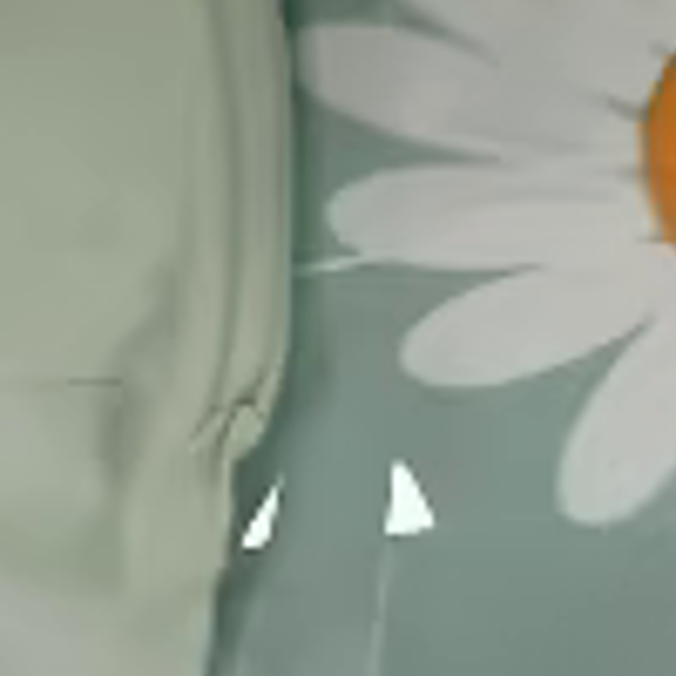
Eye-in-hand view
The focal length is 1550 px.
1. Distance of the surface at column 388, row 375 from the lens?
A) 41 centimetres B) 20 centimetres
B
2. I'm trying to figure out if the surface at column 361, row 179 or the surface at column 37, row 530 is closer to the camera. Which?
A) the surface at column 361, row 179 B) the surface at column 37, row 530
A
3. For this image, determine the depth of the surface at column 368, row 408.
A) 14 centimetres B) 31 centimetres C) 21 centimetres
C
